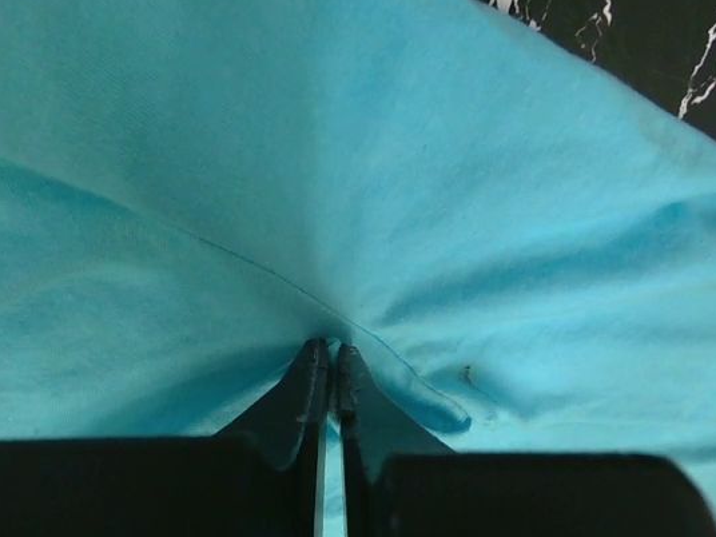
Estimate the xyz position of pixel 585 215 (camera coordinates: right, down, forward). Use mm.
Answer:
(65, -15, 151)

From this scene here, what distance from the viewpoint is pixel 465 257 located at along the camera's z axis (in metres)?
0.15

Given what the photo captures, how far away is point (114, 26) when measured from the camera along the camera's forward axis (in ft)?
0.31

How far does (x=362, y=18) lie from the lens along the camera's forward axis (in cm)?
10.6

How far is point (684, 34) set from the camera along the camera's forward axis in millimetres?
139

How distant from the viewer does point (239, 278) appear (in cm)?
12.7

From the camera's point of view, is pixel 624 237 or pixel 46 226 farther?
pixel 624 237

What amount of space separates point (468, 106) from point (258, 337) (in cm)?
7.8

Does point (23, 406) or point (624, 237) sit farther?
point (624, 237)

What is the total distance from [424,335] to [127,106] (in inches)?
3.95

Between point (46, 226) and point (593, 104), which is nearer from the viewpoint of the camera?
point (46, 226)

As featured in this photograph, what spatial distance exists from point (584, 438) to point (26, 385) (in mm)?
210

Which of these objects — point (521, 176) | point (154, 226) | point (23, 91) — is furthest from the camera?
point (521, 176)

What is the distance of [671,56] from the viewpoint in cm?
14.1

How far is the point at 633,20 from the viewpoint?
132 millimetres

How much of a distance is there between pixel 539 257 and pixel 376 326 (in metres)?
0.05

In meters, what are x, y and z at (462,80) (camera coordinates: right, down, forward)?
(0.024, -0.042, 0.120)

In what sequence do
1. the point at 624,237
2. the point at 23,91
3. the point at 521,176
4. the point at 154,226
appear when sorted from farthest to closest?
the point at 624,237, the point at 521,176, the point at 154,226, the point at 23,91

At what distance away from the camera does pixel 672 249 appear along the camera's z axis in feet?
0.53

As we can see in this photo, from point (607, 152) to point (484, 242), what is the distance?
3.9 centimetres

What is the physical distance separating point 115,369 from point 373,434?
7.9 centimetres

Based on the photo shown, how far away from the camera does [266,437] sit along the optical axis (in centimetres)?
7.8

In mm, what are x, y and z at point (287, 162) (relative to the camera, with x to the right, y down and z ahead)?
(-16, -24, 118)
